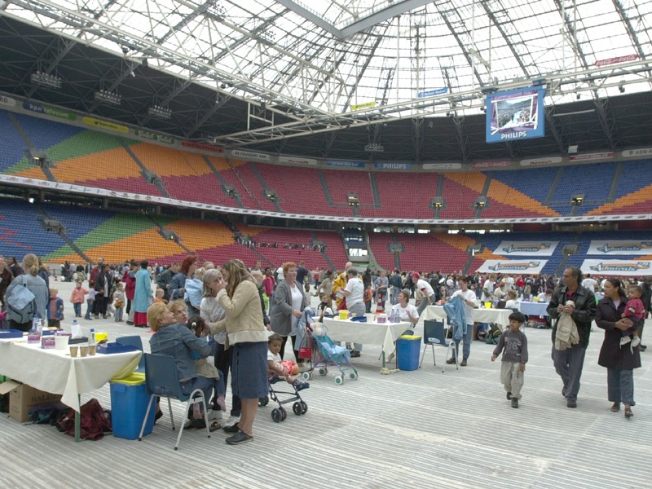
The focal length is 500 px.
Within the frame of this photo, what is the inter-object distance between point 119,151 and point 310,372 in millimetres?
34183

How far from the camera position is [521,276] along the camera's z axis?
36.7 m

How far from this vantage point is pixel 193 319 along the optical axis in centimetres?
565

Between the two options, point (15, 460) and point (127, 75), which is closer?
point (15, 460)

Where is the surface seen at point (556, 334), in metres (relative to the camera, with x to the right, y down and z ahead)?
(3.21, 1.26, 6.85)

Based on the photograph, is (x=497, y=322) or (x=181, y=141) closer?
(x=497, y=322)

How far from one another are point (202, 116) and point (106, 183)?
865 cm

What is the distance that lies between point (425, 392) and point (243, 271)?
3790mm

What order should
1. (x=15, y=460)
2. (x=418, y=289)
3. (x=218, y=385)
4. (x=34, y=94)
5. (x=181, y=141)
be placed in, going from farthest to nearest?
(x=181, y=141) → (x=34, y=94) → (x=418, y=289) → (x=218, y=385) → (x=15, y=460)

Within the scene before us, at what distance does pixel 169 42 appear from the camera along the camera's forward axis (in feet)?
86.8

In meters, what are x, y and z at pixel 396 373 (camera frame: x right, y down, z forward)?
(1.25, 2.28, 8.74)

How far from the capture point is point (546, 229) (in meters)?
43.9

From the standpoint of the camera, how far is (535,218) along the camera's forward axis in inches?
1621

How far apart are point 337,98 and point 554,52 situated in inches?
544

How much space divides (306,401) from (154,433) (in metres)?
2.15

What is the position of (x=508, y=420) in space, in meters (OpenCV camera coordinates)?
(2.26, 2.17, 6.08)

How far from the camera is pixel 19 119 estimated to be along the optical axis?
109 feet

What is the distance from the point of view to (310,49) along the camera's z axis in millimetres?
29898

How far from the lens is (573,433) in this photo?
558 cm

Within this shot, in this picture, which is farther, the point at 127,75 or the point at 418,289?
the point at 127,75

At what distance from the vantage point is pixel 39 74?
1114 inches

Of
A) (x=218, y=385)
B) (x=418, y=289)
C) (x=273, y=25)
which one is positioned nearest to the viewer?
(x=218, y=385)

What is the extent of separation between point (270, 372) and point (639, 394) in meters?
5.78
